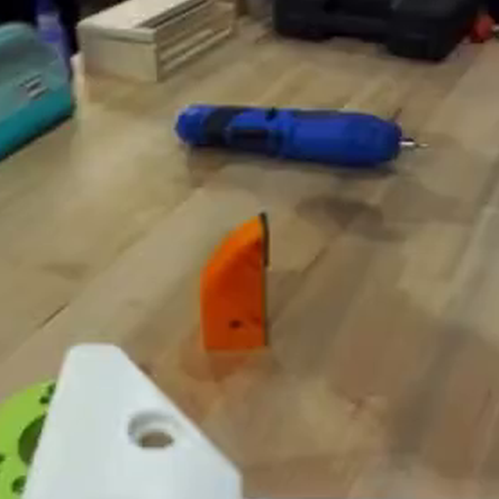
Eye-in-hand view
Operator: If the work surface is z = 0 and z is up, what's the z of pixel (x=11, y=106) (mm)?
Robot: It's 37mm up.
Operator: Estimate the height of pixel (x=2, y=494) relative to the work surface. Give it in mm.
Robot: It's 20mm up.
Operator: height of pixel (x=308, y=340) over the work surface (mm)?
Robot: It's 0mm up.
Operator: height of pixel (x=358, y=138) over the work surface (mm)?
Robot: Its height is 35mm.
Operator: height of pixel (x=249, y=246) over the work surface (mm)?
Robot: It's 73mm up.
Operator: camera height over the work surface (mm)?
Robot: It's 297mm up.
